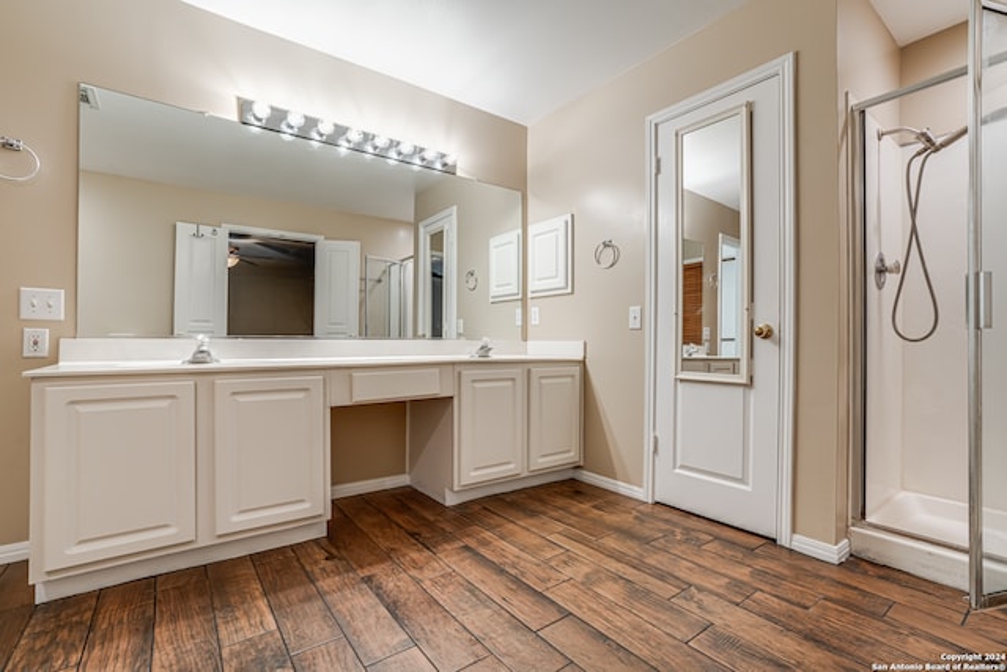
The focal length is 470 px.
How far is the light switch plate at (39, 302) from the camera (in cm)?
186.1
